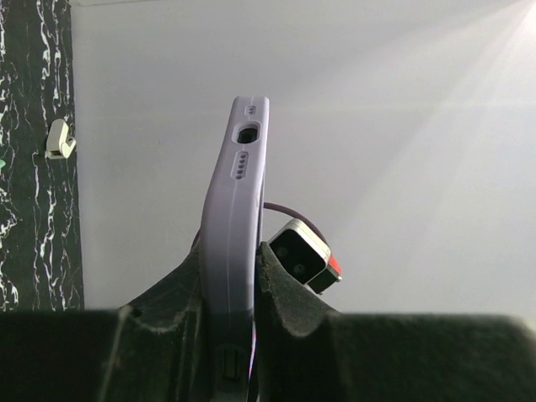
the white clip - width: 47 millimetres.
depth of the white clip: 584 millimetres.
